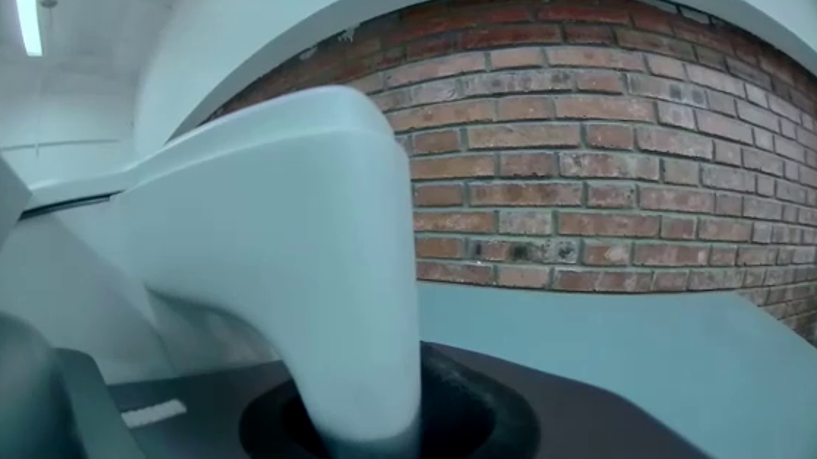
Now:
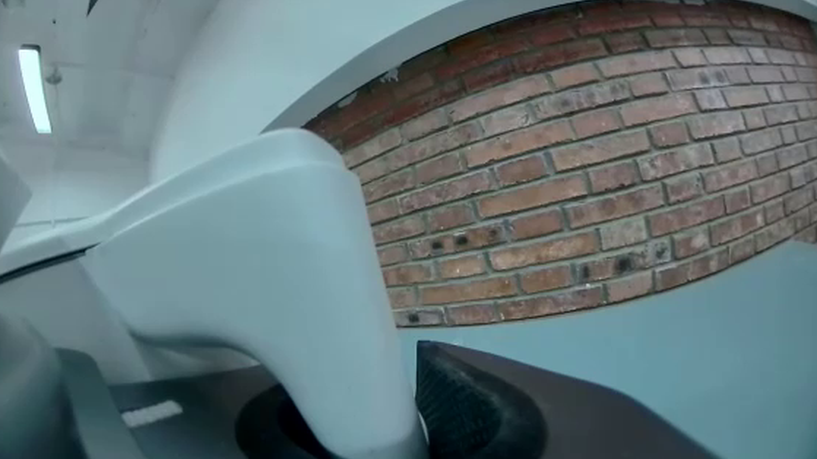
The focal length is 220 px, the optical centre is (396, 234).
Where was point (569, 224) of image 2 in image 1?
[469, 200]
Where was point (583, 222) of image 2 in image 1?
[484, 202]
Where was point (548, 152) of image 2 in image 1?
[465, 129]
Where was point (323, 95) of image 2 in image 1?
[288, 45]
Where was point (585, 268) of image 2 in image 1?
[478, 245]
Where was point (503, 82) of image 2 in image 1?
[441, 55]
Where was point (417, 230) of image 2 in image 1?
hidden
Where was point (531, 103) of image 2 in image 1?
[461, 78]
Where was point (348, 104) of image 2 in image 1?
[307, 58]
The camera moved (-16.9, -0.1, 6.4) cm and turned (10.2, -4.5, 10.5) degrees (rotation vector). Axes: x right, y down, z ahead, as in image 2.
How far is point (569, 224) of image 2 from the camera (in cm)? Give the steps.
In image 1: (469, 200)
Lens distortion: too large to triangulate
Depth by eye ≈ 38.2 cm
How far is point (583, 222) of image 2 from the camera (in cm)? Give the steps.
In image 1: (484, 202)
Lens distortion: too large to triangulate
Depth by eye ≈ 36.7 cm
